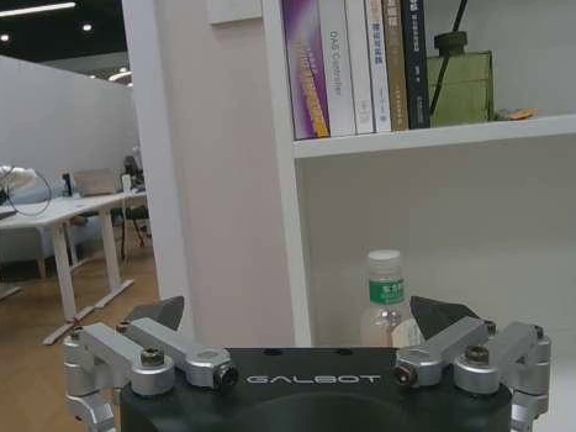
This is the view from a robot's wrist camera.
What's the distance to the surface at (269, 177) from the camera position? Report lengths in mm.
788 mm.
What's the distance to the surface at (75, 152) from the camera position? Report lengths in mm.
5622 mm.
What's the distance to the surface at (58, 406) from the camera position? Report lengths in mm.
2153 mm.
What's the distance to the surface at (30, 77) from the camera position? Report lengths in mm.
4994 mm.
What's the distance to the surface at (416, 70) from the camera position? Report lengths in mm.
559 mm.
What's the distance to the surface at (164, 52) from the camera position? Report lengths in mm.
767 mm.
